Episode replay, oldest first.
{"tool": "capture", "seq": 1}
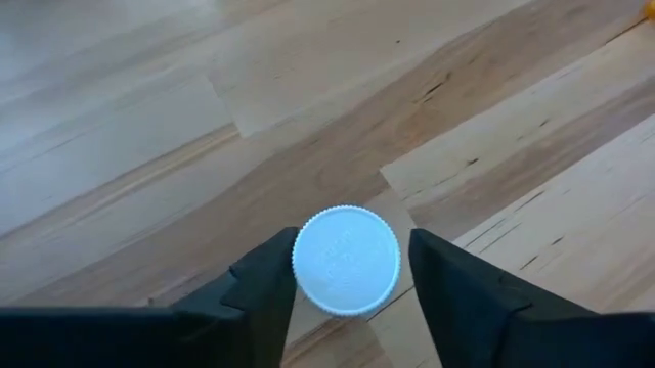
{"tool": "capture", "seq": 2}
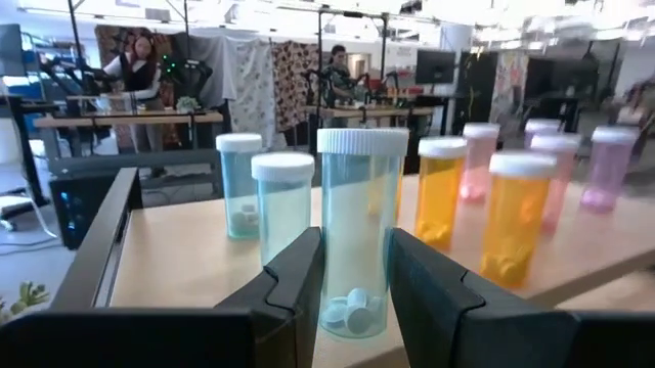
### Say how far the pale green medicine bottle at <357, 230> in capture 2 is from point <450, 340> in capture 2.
Roughly 3.8 centimeters.

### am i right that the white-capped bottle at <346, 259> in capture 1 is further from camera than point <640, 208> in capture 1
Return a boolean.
False

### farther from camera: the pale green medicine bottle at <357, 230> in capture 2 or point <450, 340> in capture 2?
The pale green medicine bottle at <357, 230> in capture 2.

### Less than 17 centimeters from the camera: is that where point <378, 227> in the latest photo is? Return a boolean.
True

